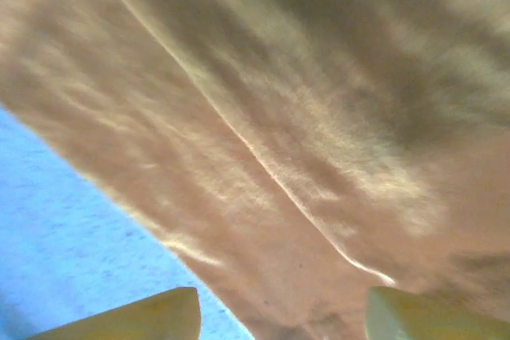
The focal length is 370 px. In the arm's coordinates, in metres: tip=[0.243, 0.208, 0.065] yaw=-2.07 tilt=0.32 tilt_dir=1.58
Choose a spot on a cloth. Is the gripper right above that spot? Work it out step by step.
Cloth: pixel (329, 121)
Spot straight below the gripper: (322, 181)
Offset right in the picture ≈ 0.001 m
Offset up in the picture ≈ 0.026 m
Picture right, in the arm's axes = (cos(yaw), sin(yaw)) = (cos(-2.07), sin(-2.07)) = (-0.479, -0.878)
Picture up, in the arm's axes = (-sin(yaw), cos(yaw)) = (0.878, -0.479)
Move = offset right · picture right + offset up · picture up = 0.001 · (-0.479, -0.878) + 0.026 · (0.878, -0.479) = (0.022, -0.013) m
New position = tip + move = (0.243, 0.208) + (0.022, -0.013) = (0.265, 0.195) m
Length of the move = √(0.022² + (-0.013)²) = 0.026 m
Lined up (within 0.02 m)? 0.026 ≥ 0.02, so no
